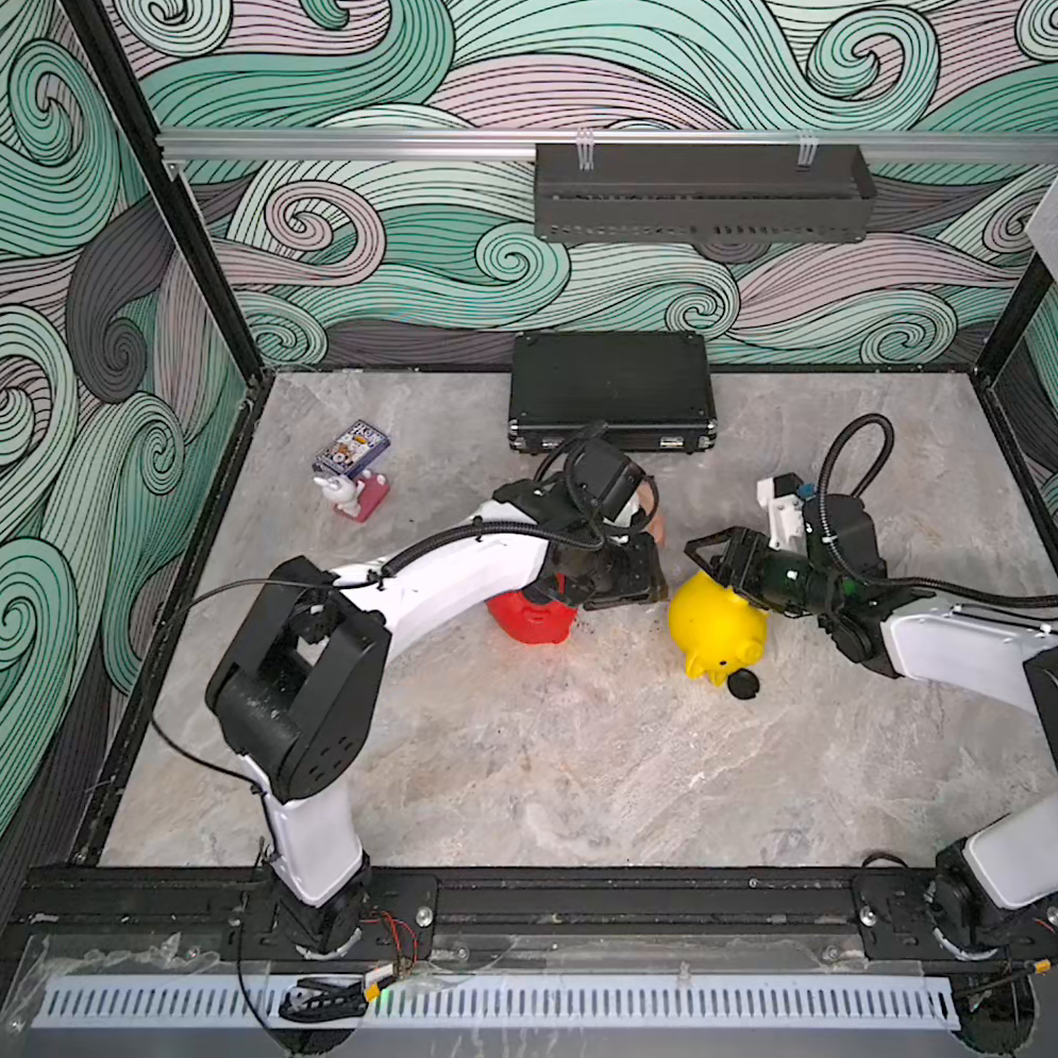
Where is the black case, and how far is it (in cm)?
(654, 389), 114.9 cm
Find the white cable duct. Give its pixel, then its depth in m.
(228, 1003), 0.709 m
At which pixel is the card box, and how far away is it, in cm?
(351, 451), 110.8 cm
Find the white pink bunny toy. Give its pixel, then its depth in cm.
(356, 498), 102.8 cm
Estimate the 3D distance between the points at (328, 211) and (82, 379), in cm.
38.1
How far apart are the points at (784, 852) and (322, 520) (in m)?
0.689
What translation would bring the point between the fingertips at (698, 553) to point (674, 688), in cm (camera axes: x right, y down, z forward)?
-2.8, 15.6, -0.7
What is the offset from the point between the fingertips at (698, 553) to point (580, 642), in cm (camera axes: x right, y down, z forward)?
-13.9, 11.4, 3.1
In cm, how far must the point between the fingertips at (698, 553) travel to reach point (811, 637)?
18.4
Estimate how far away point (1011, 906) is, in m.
0.615
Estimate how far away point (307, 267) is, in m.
1.153
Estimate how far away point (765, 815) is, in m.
0.815
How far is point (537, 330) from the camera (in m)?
1.205
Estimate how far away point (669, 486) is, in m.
1.091
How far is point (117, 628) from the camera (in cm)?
92.8
